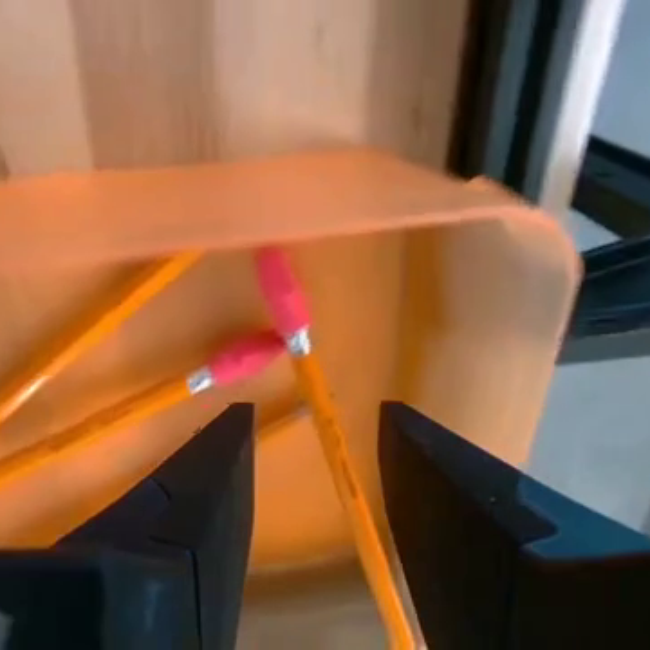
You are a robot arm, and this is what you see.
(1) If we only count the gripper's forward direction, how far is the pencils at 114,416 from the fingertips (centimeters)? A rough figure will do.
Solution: Approximately 7cm.
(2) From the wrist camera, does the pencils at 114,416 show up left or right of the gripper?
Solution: Left.
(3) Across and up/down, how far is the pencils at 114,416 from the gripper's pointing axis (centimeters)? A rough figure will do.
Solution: Left: 6cm / down: 4cm.
